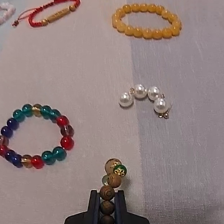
point [173, 134] camera distance: 16.0cm
point [111, 11] camera range: 24.4cm
point [111, 11]–point [173, 134] distance: 16.5cm
depth of point [30, 88]: 20.3cm
depth of point [54, 145]: 17.0cm
viewer distance to point [82, 117]: 17.9cm
